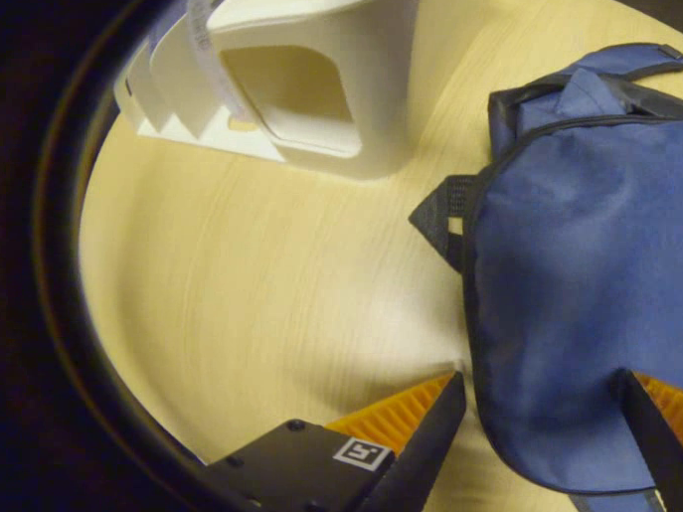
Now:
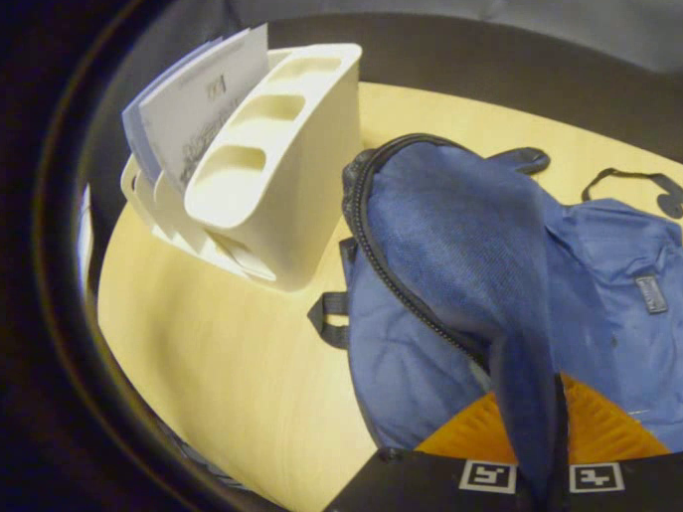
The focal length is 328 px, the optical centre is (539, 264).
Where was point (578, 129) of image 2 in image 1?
out of view
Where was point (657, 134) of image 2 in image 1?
out of view
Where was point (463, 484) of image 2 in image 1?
on the gripper
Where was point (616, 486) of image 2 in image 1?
on the gripper
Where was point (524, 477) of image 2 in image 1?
on the gripper
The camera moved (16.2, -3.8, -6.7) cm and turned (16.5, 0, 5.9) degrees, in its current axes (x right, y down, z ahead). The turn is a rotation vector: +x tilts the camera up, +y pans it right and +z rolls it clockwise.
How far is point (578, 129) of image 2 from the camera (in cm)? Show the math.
In image 1: out of view, so can't triangulate
Depth by eye ≈ 55.7 cm
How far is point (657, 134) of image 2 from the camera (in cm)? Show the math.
In image 1: out of view, so can't triangulate
Depth by eye ≈ 53.8 cm
